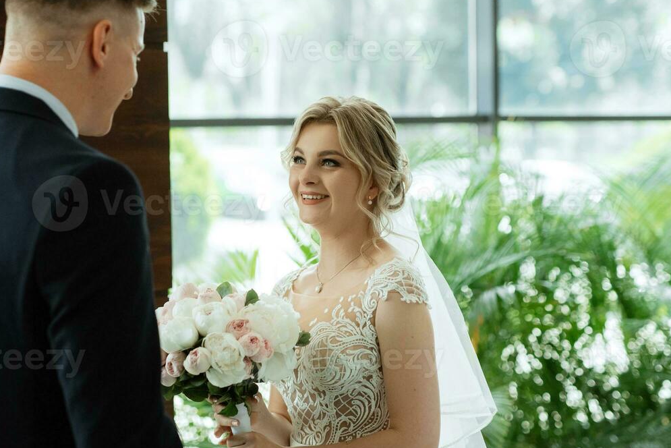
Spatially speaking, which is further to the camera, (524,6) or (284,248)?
(524,6)

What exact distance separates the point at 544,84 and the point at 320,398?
3825 mm

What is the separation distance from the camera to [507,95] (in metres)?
5.59

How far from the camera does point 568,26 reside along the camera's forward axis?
5.74 m

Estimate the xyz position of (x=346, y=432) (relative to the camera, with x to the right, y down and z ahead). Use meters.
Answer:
(0.03, 0.56, 2.37)

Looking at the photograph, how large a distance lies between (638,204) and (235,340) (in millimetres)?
3777

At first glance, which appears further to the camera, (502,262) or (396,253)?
(502,262)

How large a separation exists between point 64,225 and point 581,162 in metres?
4.95

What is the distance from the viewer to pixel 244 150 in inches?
185

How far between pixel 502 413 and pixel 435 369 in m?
2.01

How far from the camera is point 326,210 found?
8.07ft

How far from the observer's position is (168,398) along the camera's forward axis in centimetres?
245

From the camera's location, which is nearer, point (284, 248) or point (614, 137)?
point (284, 248)

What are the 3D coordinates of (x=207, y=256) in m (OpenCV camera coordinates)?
(-0.68, 0.17, 4.67)

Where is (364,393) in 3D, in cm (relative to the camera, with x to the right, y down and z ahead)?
(8, 45, 235)

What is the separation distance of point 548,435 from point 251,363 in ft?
9.64

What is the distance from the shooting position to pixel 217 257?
4.40m

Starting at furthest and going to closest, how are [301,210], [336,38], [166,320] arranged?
[336,38], [301,210], [166,320]

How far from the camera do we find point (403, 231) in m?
2.76

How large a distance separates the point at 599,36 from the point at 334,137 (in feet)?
12.8

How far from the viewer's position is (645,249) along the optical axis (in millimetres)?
5037

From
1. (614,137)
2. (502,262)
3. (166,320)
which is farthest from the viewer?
(614,137)

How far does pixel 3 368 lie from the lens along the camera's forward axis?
132 centimetres
